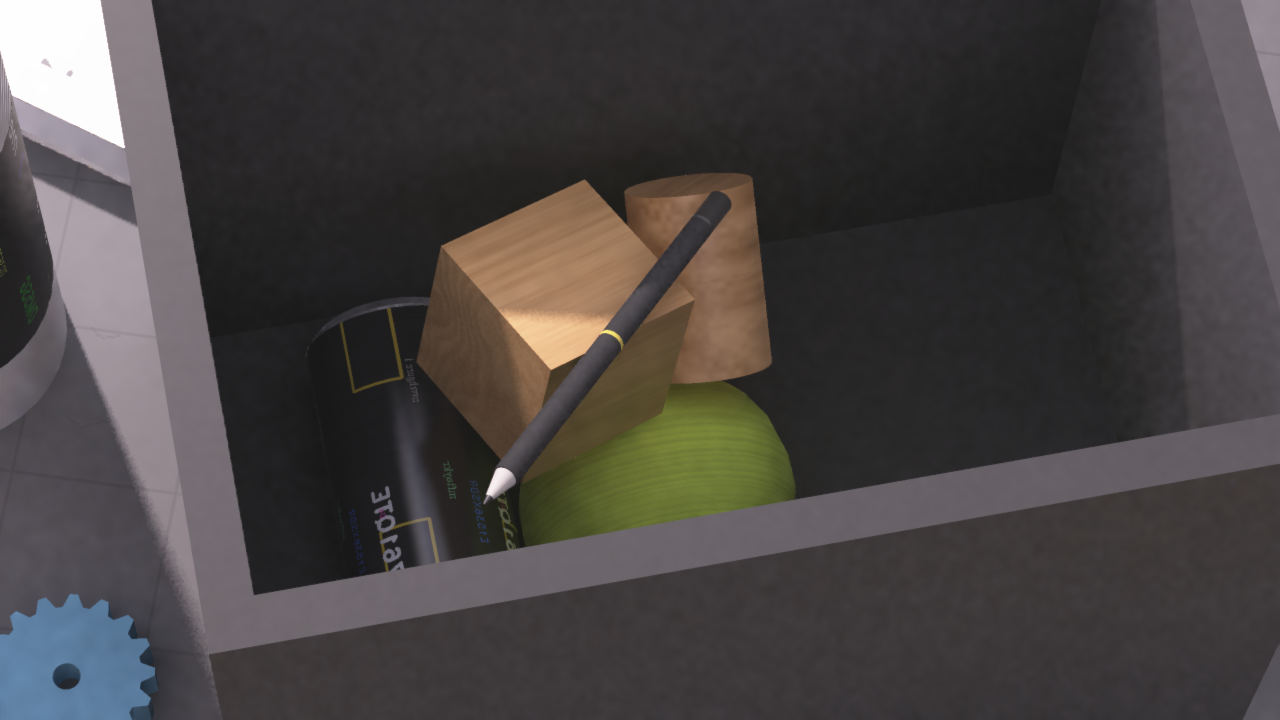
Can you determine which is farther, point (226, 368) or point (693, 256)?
point (226, 368)

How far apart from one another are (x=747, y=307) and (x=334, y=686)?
0.200m

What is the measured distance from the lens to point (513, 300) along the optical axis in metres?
1.134

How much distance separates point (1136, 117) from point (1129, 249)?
0.053 metres

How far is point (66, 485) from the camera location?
1.263 m

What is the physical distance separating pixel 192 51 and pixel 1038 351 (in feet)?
1.028

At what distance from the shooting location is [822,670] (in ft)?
3.643

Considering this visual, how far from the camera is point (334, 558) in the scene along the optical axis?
1251 millimetres

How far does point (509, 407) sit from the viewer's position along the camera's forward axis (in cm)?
114.8

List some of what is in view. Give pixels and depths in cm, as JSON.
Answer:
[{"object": "cube", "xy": [544, 322], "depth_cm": 113.1}, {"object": "pen", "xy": [607, 345], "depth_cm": 111.6}]

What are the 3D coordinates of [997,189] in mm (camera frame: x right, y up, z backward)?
(114, 54, -1297)

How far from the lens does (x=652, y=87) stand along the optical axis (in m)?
1.186

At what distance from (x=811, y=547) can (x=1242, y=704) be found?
242 mm

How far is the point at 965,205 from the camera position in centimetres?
130.3

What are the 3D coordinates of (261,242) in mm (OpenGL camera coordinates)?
(-114, 35, -1227)

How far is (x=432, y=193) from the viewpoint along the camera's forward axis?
1.220 metres

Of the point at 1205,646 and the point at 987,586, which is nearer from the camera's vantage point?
the point at 987,586
